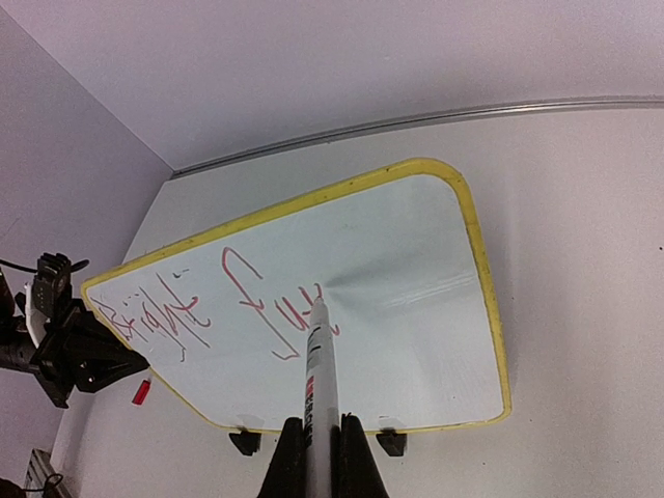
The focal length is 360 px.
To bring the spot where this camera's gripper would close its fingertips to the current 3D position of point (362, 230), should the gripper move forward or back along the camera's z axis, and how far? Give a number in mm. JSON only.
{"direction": "forward", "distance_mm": 63}

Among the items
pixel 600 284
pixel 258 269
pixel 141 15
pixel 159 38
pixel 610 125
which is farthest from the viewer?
pixel 159 38

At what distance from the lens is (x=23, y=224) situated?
1.730 ft

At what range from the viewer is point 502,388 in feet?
0.666

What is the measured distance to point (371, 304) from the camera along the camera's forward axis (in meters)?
0.183

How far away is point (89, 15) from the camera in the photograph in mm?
427

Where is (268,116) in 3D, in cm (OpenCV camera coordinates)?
(-9.8, -23.0, 58.7)

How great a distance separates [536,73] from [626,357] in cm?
34.8

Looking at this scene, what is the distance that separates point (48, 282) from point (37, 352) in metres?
0.075

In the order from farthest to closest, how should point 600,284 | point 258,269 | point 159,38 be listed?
point 159,38
point 600,284
point 258,269

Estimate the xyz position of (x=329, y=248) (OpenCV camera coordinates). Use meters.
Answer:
(0.002, 0.000, 0.167)

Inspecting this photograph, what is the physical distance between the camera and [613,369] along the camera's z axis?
0.211 metres

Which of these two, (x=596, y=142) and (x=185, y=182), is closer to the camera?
(x=596, y=142)

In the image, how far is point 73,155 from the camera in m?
0.611

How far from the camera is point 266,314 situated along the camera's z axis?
206 mm

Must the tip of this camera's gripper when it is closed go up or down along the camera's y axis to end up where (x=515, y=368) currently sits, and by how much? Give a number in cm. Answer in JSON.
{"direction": "down", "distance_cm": 4.8}

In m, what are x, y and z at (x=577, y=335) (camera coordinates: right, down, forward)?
(0.210, 0.072, 0.241)

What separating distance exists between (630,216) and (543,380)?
183mm

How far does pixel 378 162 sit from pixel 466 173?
0.411 ft

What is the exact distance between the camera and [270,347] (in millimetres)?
225

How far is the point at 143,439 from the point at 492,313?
0.483 meters

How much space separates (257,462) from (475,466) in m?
0.217

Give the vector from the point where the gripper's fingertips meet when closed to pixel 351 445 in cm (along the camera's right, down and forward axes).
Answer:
(0.4, -0.5, -1.9)

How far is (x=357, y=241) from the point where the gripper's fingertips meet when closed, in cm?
8.8

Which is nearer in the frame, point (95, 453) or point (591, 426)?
point (591, 426)

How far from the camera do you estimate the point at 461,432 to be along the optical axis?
0.831ft

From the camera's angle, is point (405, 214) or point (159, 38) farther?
point (159, 38)
